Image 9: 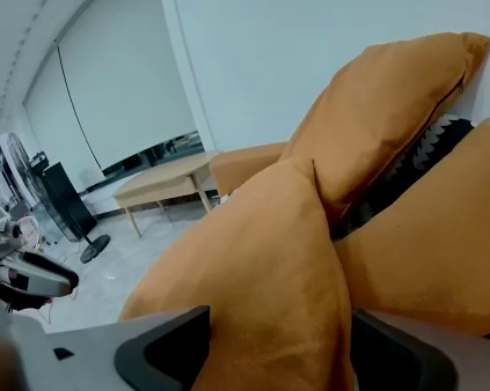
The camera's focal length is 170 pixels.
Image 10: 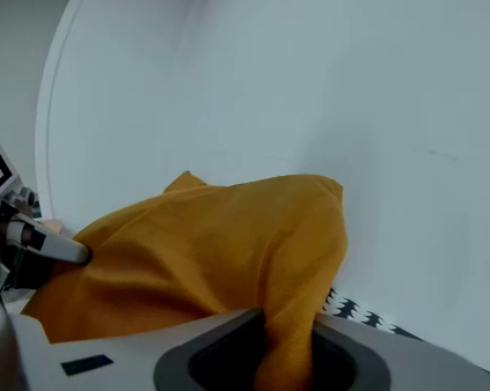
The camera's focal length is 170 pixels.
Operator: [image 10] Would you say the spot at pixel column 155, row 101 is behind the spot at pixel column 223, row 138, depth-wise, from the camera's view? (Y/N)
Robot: Y.
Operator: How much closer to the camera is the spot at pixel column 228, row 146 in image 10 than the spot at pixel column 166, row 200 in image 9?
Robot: 108.2cm.
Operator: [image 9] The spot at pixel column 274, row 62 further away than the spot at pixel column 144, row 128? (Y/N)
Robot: N.
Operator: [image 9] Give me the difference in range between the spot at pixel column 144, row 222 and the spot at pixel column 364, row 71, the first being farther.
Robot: 147.3cm.
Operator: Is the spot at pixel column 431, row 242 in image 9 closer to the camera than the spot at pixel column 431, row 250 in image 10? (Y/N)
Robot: Y.
